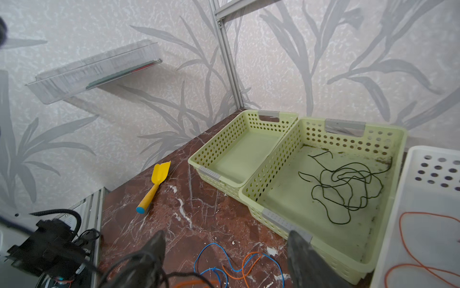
Laterally, the green basket at (275, 194) lies away from the gripper tips by 12.0 cm to the right.
The camera depth at the green basket at (275, 194) is 38.9 cm.
